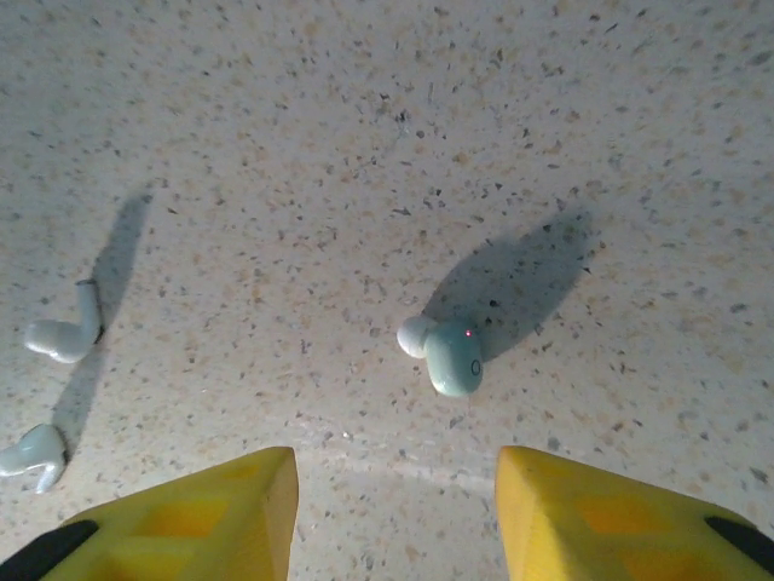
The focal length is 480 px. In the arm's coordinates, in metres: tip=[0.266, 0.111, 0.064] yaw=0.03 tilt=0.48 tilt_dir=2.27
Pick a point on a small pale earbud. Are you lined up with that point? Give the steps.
Small pale earbud: pixel (450, 345)
Going straight down, the gripper lands at: (449, 394)
Offset right in the picture: about 0.004 m
Offset up in the picture: about 0.018 m
Picture right, in the arm's axes = (cos(yaw), sin(yaw)) = (cos(0.03), sin(0.03)) = (1.000, 0.030)
Picture up, in the arm's axes = (-sin(yaw), cos(yaw)) = (-0.030, 1.000)
Move = offset right * picture right + offset up * picture up = 0.004 * (1.000, 0.030) + 0.018 * (-0.030, 1.000) = (0.003, 0.018) m
Goal = tip + move = (0.266, 0.111) + (0.003, 0.018) = (0.269, 0.129) m
Distance to move = sqrt(0.003^2 + 0.018^2) = 0.018 m
Lined up (within 0.02 m)? 0.018 < 0.02, so yes
